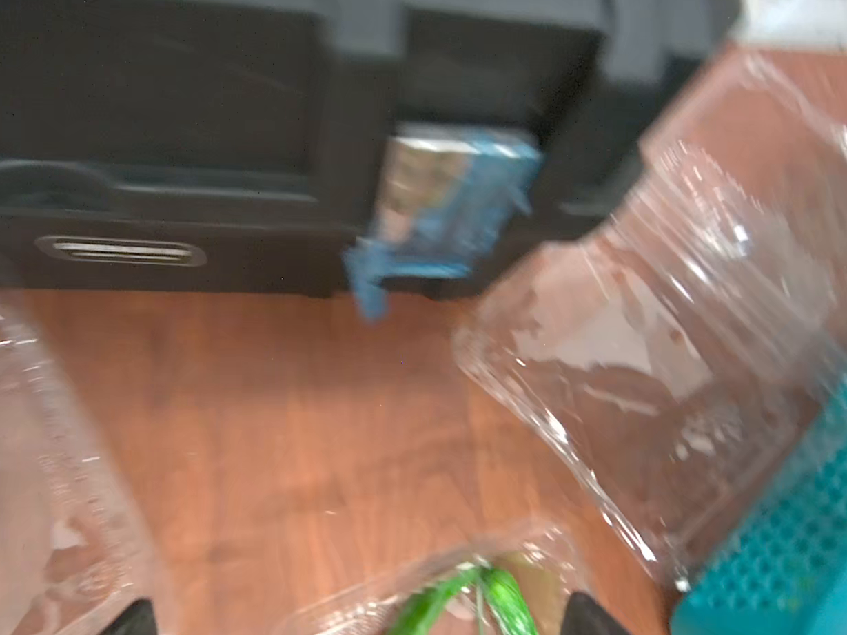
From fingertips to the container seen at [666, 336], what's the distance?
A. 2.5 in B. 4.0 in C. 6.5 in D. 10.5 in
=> D
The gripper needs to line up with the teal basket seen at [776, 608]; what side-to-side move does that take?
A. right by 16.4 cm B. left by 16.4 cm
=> A
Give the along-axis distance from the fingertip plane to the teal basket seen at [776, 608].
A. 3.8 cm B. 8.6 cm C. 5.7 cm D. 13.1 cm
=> C
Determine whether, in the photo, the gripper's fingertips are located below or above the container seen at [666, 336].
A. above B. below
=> B
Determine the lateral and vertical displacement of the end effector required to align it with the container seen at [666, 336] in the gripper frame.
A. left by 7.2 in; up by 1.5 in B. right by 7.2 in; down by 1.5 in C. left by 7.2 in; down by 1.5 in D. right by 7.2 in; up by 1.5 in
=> B
